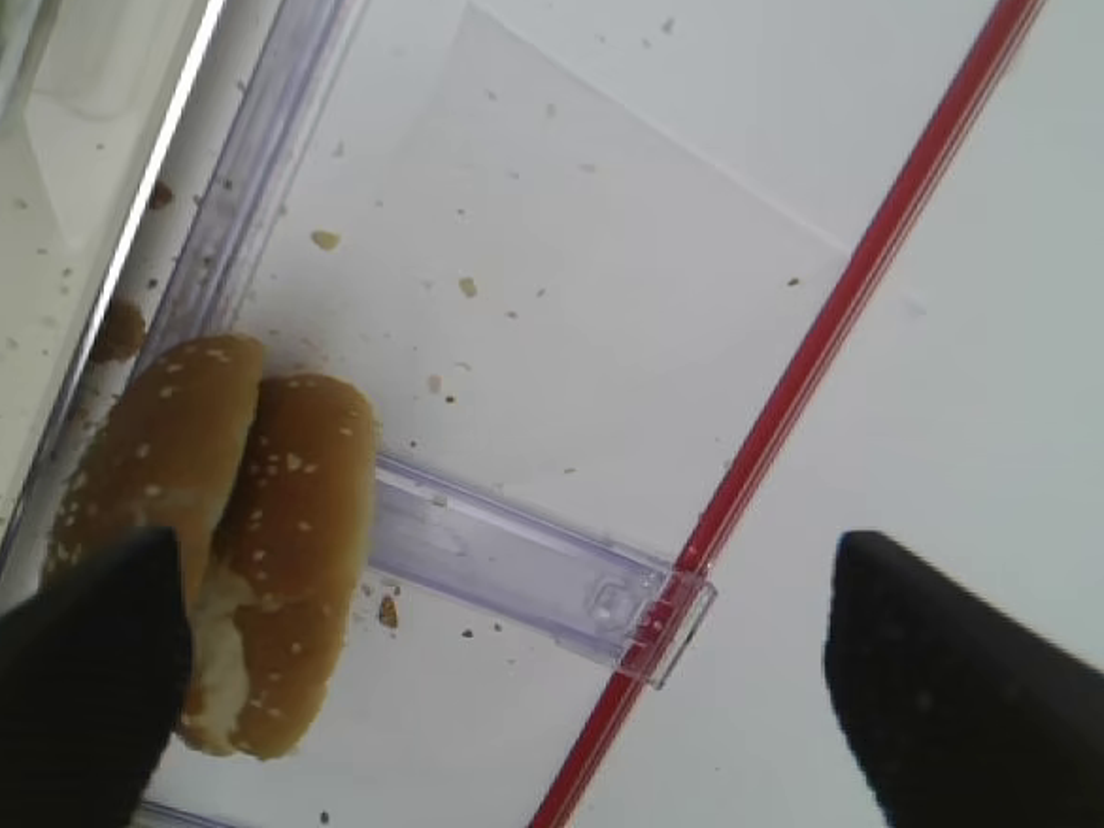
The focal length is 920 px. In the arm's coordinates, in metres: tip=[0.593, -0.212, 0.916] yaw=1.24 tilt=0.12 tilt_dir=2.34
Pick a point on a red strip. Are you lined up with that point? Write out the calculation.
Red strip: at (846, 304)
Going straight down, the gripper lands at: (475, 326)
Offset right in the image ~ 0.109 m
Offset up in the image ~ 0.004 m
Image right, in the arm's axes = (cos(yaw), sin(yaw)) = (cos(1.24), sin(1.24)) = (0.325, 0.946)
Image up, in the arm's axes = (-sin(yaw), cos(yaw)) = (-0.946, 0.325)
Move = offset right * image right + offset up * image up = 0.109 * (0.325, 0.946) + 0.004 * (-0.946, 0.325) = (0.032, 0.104) m
Goal = tip + move = (0.593, -0.212) + (0.032, 0.104) = (0.625, -0.108) m
Length of the move = sqrt(0.032**2 + 0.104**2) = 0.109 m
Lined up (within 0.02 m)? 0.109 >= 0.02, so no
